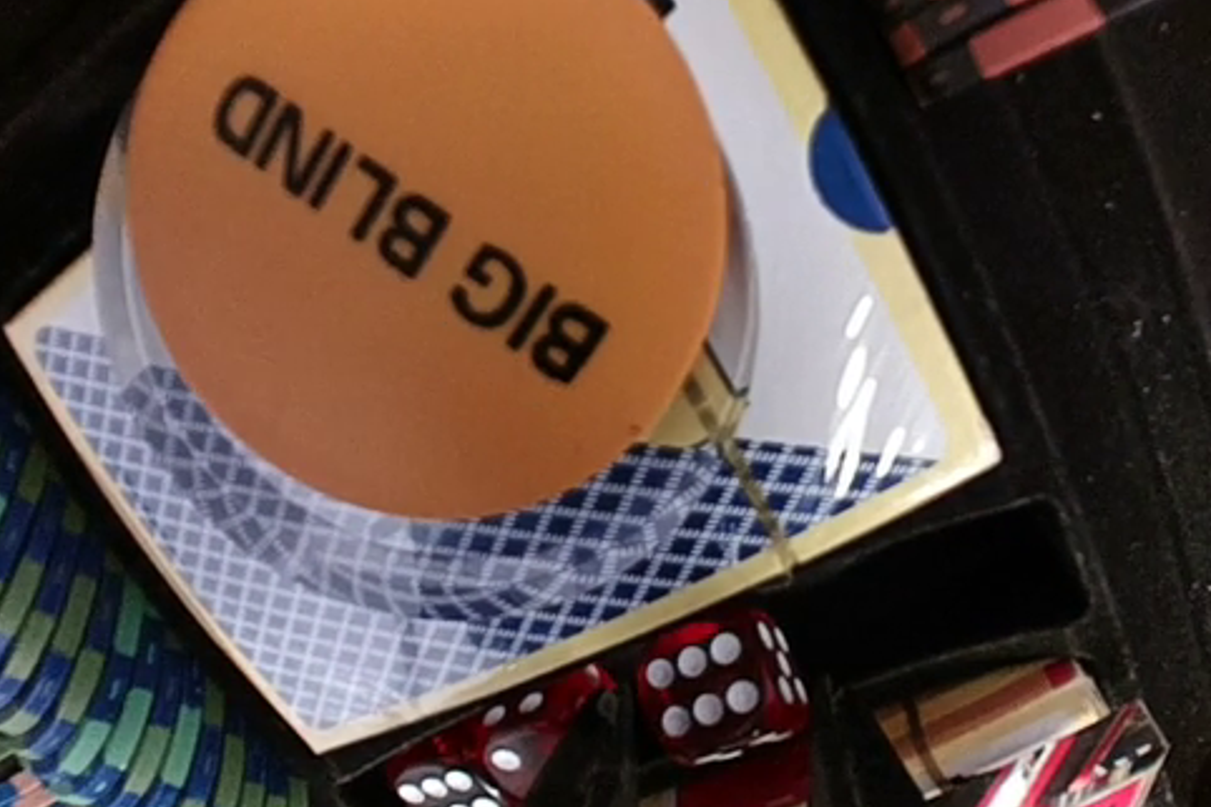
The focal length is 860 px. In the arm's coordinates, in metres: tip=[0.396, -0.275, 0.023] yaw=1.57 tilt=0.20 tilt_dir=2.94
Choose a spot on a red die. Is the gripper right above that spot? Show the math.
Red die: pixel (719, 685)
Spot straight below the gripper: (724, 723)
Offset right in the picture: about -0.001 m
Offset up in the picture: about 0.007 m
Picture right, in the arm's axes = (cos(yaw), sin(yaw)) = (cos(1.57), sin(1.57)) = (0.001, 1.000)
Picture up, in the arm's axes = (-sin(yaw), cos(yaw)) = (-1.000, 0.001)
Move = offset right * picture right + offset up * picture up = -0.001 * (0.001, 1.000) + 0.007 * (-1.000, 0.001) = (-0.007, -0.001) m
New position = tip + move = (0.396, -0.275) + (-0.007, -0.001) = (0.389, -0.276) m
Distance to move = sqrt((-0.007)^2 + (-0.001)^2) = 0.007 m
Lined up (within 0.02 m)? 0.007 < 0.02, so yes
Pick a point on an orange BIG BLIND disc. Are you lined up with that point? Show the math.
Orange BIG BLIND disc: pixel (430, 194)
Spot straight below the gripper: (724, 723)
Offset right in the picture: about -0.022 m
Offset up in the picture: about 0.066 m
Picture right, in the arm's axes = (cos(yaw), sin(yaw)) = (cos(1.57), sin(1.57)) = (0.001, 1.000)
Picture up, in the arm's axes = (-sin(yaw), cos(yaw)) = (-1.000, 0.001)
Move = offset right * picture right + offset up * picture up = -0.022 * (0.001, 1.000) + 0.066 * (-1.000, 0.001) = (-0.066, -0.022) m
New position = tip + move = (0.396, -0.275) + (-0.066, -0.022) = (0.330, -0.297) m
Distance to move = sqrt((-0.066)^2 + (-0.022)^2) = 0.070 m
Lined up (within 0.02 m)? 0.070 >= 0.02, so no
